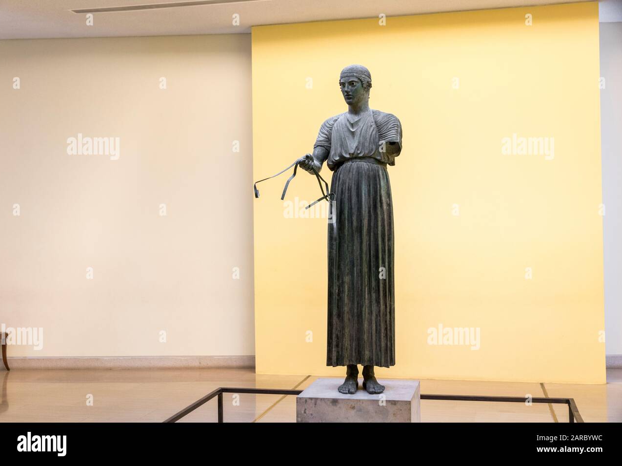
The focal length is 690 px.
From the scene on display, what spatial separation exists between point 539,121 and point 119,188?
4769mm

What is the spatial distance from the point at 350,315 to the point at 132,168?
486 cm

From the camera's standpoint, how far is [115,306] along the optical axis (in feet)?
26.6

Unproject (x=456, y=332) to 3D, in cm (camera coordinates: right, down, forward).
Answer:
(152, 105, 725)

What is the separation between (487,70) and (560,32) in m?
0.80

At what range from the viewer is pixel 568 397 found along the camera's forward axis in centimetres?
639

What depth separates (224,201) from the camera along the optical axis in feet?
26.5

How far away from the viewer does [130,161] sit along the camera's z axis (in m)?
8.14

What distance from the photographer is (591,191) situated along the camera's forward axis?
704 centimetres

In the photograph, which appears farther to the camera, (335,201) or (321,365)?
(321,365)

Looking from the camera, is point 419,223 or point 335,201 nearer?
point 335,201

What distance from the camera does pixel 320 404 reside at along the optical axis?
3881 mm

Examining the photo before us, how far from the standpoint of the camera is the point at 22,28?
7.88 metres

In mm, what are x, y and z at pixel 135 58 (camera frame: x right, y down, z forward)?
(-2076, -2061, 8176)

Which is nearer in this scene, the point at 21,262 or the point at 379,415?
the point at 379,415

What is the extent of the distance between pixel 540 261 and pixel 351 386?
3820mm

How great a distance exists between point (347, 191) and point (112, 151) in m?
4.87

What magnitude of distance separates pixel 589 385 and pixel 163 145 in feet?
17.4

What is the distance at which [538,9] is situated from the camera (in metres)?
7.14

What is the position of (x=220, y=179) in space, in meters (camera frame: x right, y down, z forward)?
(-1.06, -0.63, 8.07)

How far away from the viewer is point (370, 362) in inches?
158
